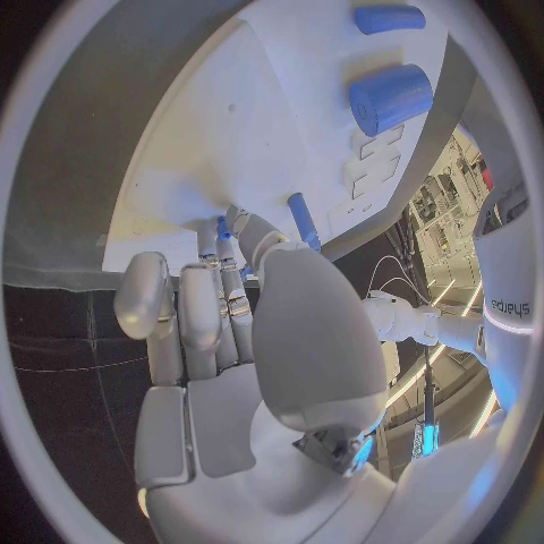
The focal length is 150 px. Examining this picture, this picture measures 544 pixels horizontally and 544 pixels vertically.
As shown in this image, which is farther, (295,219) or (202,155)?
(295,219)

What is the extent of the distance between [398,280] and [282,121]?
86.1 cm

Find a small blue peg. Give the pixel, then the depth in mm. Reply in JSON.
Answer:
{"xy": [302, 219], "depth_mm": 134}

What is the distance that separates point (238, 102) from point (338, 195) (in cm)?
16.5

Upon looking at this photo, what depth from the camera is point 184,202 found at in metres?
0.106

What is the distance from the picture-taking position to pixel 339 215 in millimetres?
240

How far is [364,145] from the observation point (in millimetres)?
102

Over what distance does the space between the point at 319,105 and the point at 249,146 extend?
0.054 metres

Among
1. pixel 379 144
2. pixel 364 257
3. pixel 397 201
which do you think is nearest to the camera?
pixel 379 144

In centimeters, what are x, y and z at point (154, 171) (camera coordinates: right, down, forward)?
(-7.0, -5.0, 7.2)

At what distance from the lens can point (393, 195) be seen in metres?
0.256

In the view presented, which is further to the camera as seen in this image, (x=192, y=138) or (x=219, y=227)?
(x=219, y=227)

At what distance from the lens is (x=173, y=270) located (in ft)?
0.649

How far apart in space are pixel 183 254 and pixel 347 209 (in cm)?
25.3

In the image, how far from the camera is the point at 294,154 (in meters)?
0.110

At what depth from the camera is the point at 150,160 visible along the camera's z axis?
0.065 m

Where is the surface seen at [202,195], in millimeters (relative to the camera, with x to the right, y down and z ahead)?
(-51, -48, 108)

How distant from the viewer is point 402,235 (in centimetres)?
60.0
